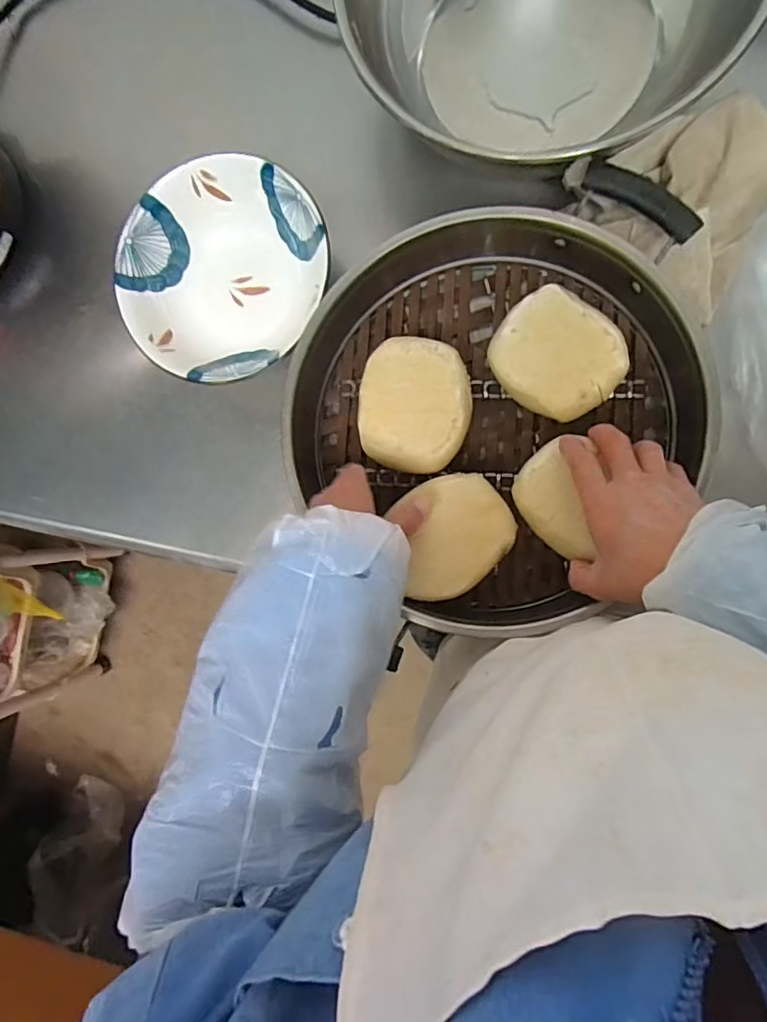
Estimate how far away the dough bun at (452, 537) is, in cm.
45.3
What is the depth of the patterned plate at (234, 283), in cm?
53.4
